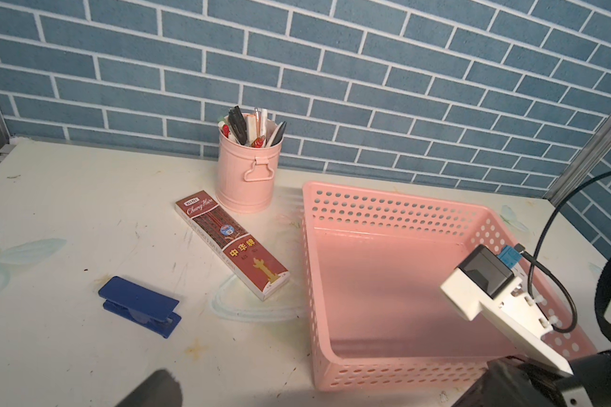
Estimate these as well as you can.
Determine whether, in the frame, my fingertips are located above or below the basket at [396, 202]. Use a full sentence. In the frame, the fingertips are below the basket at [396, 202].
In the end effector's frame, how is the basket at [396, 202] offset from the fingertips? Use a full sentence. It's 10.8 centimeters to the right, 15.6 centimeters down and 38.1 centimeters forward.
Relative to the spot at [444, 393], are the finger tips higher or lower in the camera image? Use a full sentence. The finger tips are higher in the camera image.
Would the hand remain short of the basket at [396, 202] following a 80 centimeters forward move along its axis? no
